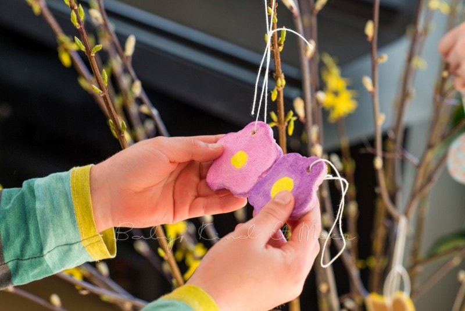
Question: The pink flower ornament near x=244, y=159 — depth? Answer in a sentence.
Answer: As far as I can tell, the pink flower ornament near x=244, y=159 is 55.4 cm from the camera.

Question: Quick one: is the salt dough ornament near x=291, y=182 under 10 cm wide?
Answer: yes

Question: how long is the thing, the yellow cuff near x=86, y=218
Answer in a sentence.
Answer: The longest visible dimension of the yellow cuff near x=86, y=218 is 7.2 cm.

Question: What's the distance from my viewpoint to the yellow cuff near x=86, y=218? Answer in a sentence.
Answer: The yellow cuff near x=86, y=218 is at a depth of 59.1 cm.

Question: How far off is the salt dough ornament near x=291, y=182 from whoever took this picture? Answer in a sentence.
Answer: The distance between the lens and the salt dough ornament near x=291, y=182 is 52.6 cm.

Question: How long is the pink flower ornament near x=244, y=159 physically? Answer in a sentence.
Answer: In real life, the pink flower ornament near x=244, y=159 is about 5.8 cm long.

